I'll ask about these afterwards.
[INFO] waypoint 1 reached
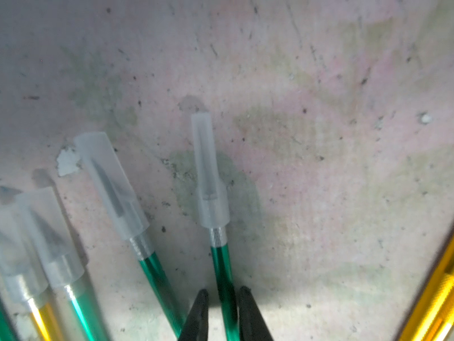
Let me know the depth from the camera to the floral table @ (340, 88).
The depth is 73mm.
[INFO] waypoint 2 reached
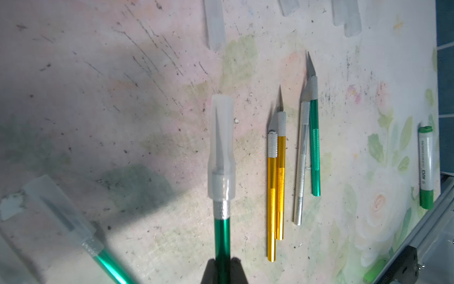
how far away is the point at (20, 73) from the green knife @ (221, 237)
That's roughly 123mm.
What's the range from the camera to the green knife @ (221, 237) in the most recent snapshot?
Roughly 79mm.
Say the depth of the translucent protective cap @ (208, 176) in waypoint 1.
About 77mm from the camera.
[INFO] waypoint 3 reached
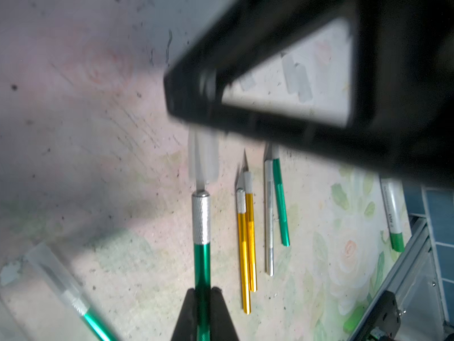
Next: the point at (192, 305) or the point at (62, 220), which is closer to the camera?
It's the point at (192, 305).
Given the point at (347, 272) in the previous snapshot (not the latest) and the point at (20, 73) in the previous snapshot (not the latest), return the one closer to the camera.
The point at (20, 73) in the previous snapshot (not the latest) is closer.
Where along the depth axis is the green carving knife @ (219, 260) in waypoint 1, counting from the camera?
Roughly 82mm from the viewpoint.
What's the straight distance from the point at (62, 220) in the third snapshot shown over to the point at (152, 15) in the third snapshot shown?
Roughly 156mm in a straight line.
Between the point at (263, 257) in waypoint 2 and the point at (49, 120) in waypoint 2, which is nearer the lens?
That would be the point at (49, 120) in waypoint 2.
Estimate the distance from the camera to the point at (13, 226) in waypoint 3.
The camera is 96mm from the point at (13, 226) in waypoint 3.
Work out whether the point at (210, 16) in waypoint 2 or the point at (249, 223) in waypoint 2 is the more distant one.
I think the point at (249, 223) in waypoint 2.
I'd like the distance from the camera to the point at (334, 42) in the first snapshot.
70mm or so.
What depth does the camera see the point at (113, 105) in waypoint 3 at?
Looks like 130mm.
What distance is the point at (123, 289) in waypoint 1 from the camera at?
That's 87mm.
